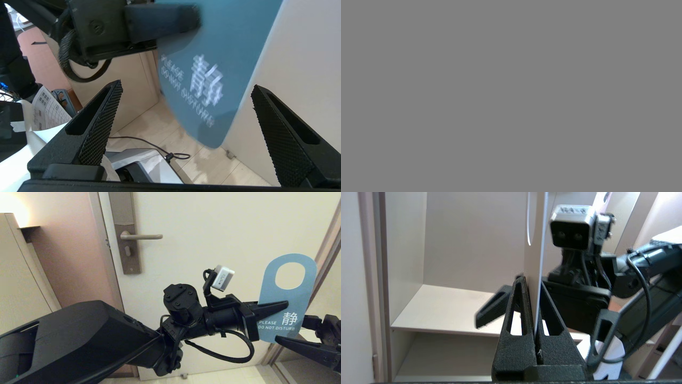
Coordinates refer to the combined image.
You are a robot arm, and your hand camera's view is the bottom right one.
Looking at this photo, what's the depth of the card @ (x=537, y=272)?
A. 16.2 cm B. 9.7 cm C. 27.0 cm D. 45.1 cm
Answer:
B. 9.7 cm
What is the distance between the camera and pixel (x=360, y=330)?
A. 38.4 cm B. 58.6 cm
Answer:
B. 58.6 cm
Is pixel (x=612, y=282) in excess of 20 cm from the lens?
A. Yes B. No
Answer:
A. Yes
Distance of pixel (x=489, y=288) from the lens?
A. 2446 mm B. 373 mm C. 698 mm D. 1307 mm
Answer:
D. 1307 mm
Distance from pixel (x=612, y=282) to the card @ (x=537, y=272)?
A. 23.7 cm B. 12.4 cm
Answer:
A. 23.7 cm
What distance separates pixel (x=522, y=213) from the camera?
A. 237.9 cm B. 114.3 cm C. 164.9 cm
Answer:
B. 114.3 cm
